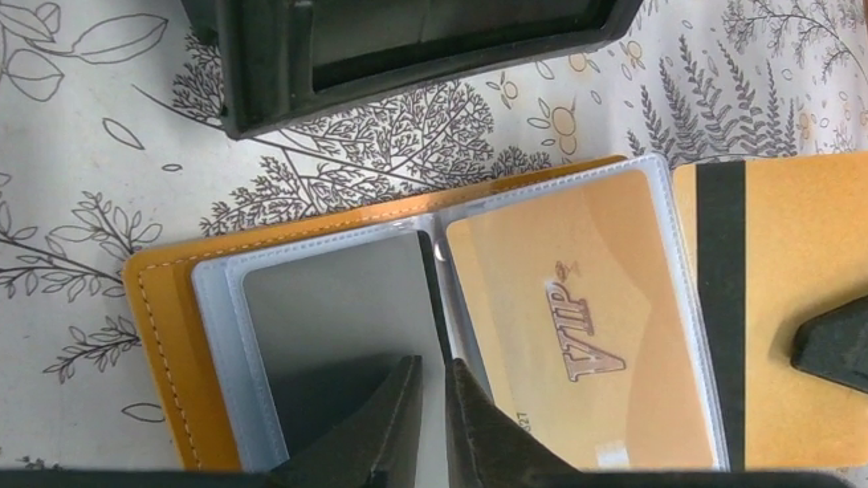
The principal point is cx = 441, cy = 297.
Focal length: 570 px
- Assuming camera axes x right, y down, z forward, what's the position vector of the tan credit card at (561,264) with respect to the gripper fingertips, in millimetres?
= (37, -28, 16)
